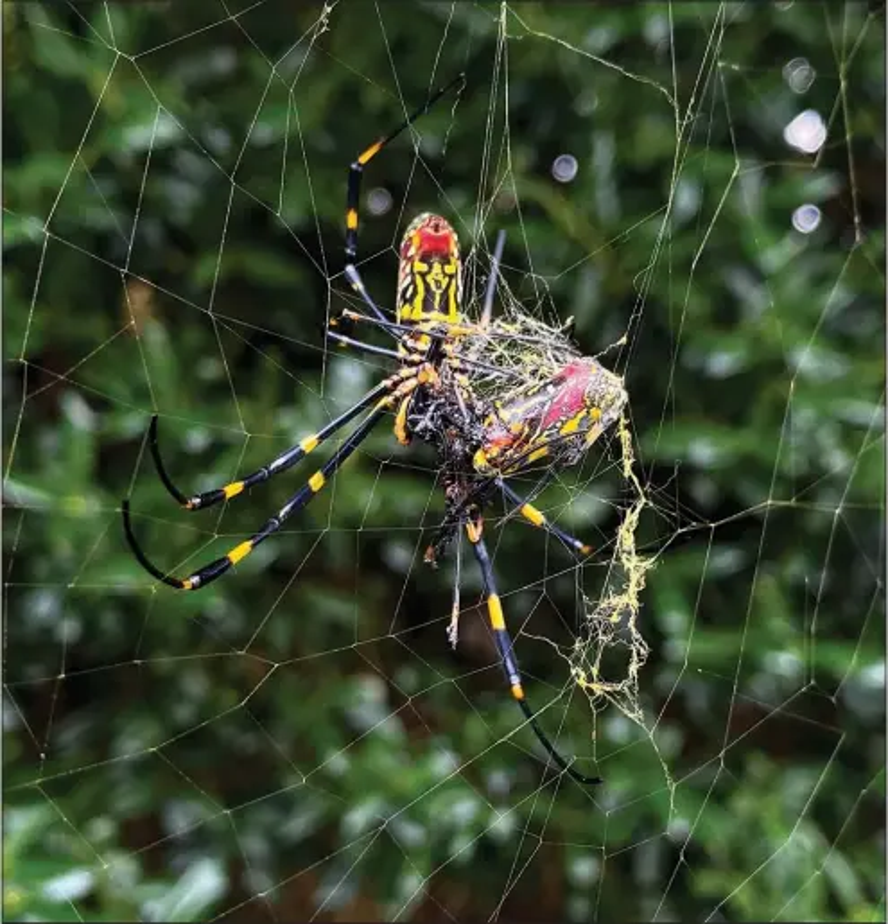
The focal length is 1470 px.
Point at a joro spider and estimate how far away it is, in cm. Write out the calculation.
Position in the image: (445, 409)
Endpoints: (461, 76), (537, 738)
Size in the image = √((537 - 461)² + (738 - 76)²) = 666 px
True size ≈ 7.2 cm
Distance = focal length × true size / size in the image = 1470 × 7.2 / 666 = 15.9 cm
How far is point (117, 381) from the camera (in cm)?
20.2
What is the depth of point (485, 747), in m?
0.207
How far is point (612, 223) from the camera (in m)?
0.210
